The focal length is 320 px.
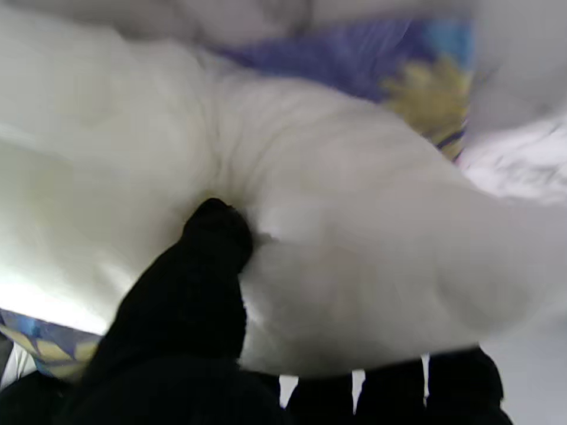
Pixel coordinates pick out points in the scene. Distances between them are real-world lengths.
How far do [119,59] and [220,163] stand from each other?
0.172 ft

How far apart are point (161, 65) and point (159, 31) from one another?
0.111 feet

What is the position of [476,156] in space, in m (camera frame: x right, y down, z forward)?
(0.112, -0.032, 0.178)

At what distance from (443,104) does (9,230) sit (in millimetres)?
163

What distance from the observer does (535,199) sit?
207 mm

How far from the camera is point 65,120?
0.124 m

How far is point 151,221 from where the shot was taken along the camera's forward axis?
12.0 cm

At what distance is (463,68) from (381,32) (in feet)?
0.109

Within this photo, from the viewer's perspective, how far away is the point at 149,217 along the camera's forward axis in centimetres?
12.1

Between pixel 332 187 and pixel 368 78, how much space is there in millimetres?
43

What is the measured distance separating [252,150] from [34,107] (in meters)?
0.078

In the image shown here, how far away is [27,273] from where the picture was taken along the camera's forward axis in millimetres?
118

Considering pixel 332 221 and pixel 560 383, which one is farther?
pixel 560 383

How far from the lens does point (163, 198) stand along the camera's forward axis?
0.401 ft

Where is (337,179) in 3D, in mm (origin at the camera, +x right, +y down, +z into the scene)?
(20, -12, 114)

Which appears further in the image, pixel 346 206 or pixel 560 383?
pixel 560 383

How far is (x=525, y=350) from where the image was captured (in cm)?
36.2

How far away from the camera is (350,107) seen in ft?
0.392

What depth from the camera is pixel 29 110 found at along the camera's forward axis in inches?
4.83

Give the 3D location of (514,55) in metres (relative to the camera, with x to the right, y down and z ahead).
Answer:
(0.085, -0.058, 0.113)
